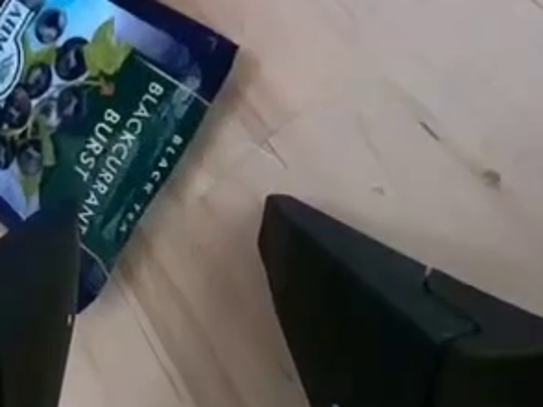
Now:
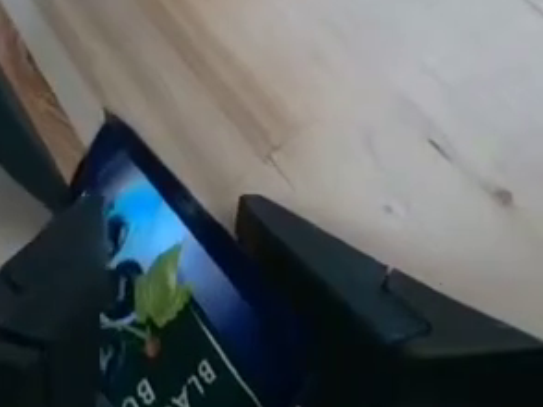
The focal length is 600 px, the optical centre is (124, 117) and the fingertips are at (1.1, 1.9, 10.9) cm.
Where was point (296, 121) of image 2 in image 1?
[292, 107]
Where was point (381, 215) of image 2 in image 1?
[372, 196]
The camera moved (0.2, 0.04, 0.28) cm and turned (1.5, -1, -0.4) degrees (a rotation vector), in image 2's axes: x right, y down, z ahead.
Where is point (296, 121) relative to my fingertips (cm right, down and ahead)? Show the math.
Same point in image 1: (292, 107)
Lens distortion: small
With the camera's turn undone = (292, 107) rotated by (-1.5, 1, 0.4) degrees = (303, 124)
Disparity in x = 303 - 296 = 7 px, too small to triangulate
Estimated depth ≈ 10.5 cm
Right of the camera = (x - centre x) · depth / focal length = (296 - 124) · 10.5 / 600 = 3.0 cm
Down from the camera = (y - centre y) · depth / focal length = (121 - 117) · 10.5 / 600 = 0.1 cm
From the fingertips = (right, down, depth) - fingertips = (3.0, 0.1, 10.5) - (1.1, 1.9, 10.9) = (1.9, -1.8, -0.4) cm
Would closing now pinch that exact spot? no
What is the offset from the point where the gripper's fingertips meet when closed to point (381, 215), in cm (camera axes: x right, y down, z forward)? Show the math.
Same point in image 1: (372, 196)
Lens distortion: small
With the camera's turn undone = (372, 196) rotated by (-1.5, 1, 0.4) degrees = (385, 214)
Disparity in x = 385 - 381 = 4 px, too small to triangulate
Estimated depth ≈ 9.5 cm
Right of the camera = (x - centre x) · depth / focal length = (381 - 124) · 9.5 / 600 = 4.1 cm
Down from the camera = (y - centre y) · depth / focal length = (215 - 117) · 9.5 / 600 = 1.6 cm
From the fingertips = (right, down, depth) - fingertips = (4.1, 1.6, 9.5) - (1.1, 1.9, 10.9) = (3.0, -0.3, -1.4) cm
Would closing now pinch that exact spot? maybe
